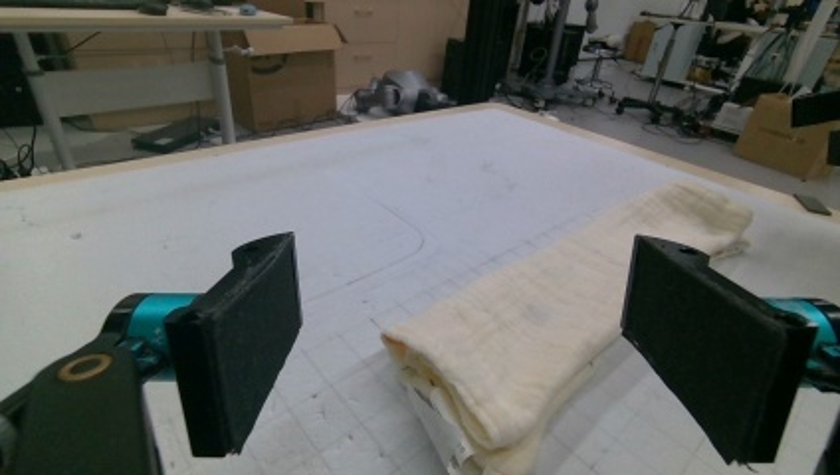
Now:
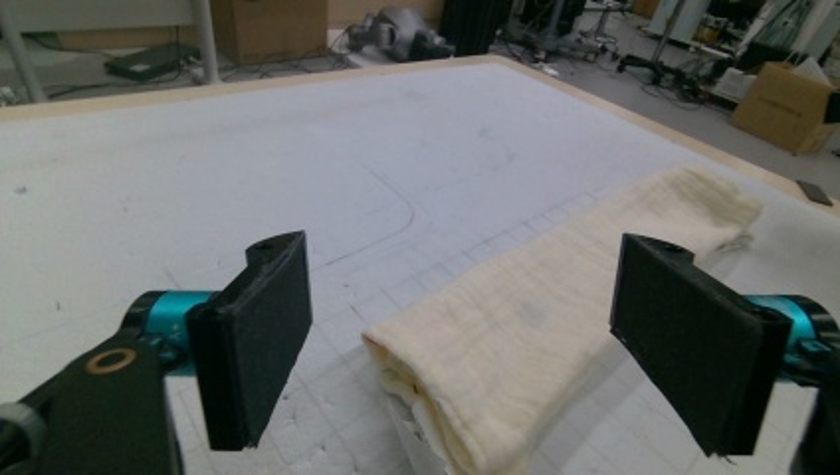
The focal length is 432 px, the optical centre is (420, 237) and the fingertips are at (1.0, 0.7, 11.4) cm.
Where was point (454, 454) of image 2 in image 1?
[470, 429]
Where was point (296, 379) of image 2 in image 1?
[320, 380]
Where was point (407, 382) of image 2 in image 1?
[424, 377]
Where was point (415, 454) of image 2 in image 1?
[434, 432]
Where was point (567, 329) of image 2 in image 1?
[570, 325]
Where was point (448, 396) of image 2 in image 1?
[461, 379]
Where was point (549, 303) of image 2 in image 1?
[553, 304]
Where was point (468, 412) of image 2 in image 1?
[480, 392]
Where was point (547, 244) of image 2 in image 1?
[548, 255]
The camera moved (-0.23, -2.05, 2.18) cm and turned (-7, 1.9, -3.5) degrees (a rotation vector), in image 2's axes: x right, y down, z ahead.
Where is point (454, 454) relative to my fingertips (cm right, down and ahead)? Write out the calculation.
In image 1: (470, 429)
Lens distortion: small
With the camera's turn undone = (470, 429) rotated by (7, -1.9, 3.5) degrees = (444, 370)
Shift in y = 370 - 454 = -84 px
Pixels from centre = 370 - 237 = 133 px
Depth = (focal length × move down - pixels from centre × move ahead) / shift = (432 × (-2.05) - 133 × 2.18) / (-84) = (-885.6 - 289.94) / (-84) = -1175.54 / (-84) = 14.0 cm
Right of the camera = (x - centre x) × depth / focal length = (454 - 420) × 14.0 / 432 = 1.1 cm
Down from the camera = (y - centre y) × depth / focal length = (454 - 237) × 14.0 / 432 = 7.0 cm
From the fingertips = (right, down, depth) - fingertips = (1.1, 7.0, 14.0) - (1.0, 0.7, 11.4) = (0.1, 6.3, 2.6) cm
Would closing now pinch that exact spot? no
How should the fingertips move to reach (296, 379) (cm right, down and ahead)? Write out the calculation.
In image 1: (320, 380)
Lens distortion: small
With the camera's turn undone = (320, 380) rotated by (7, -1.9, 3.5) degrees = (301, 318)
Shift in y = 318 - 379 = -61 px
Pixels from centre = 318 - 237 = 81 px
Depth = (focal length × move down - pixels from centre × move ahead) / shift = (432 × (-2.05) - 81 × 2.18) / (-61) = (-885.6 - 176.58) / (-61) = -1062.18 / (-61) = 17.4 cm
Right of the camera = (x - centre x) × depth / focal length = (296 - 420) × 17.4 / 432 = -5.0 cm
Down from the camera = (y - centre y) × depth / focal length = (379 - 237) × 17.4 / 432 = 5.7 cm
From the fingertips = (right, down, depth) - fingertips = (-5.0, 5.7, 17.4) - (1.0, 0.7, 11.4) = (-6.0, 5.0, 6.0) cm
Would closing now pinch that exact spot? no
